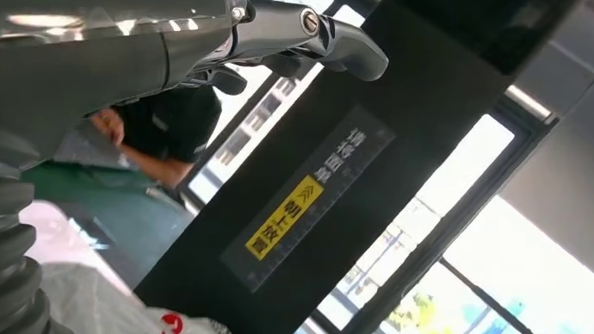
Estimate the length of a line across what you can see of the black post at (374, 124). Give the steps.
Physical span ≈ 13.8 cm
Edges: (319, 77), (430, 172)
Apparent span = √((430 - 319)² + (172 - 77)²) = 146 px
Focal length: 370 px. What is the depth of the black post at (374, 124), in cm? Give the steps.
Depth = focal length · physical span / apparent span = 370 · 13.8 / 146 = 35.0 cm
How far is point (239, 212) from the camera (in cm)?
35.1
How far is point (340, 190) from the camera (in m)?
0.343
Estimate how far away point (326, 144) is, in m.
0.352
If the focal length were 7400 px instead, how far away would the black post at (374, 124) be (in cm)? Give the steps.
Depth = focal length · physical span / apparent span = 7400 · 13.8 / 146 = 699.5 cm
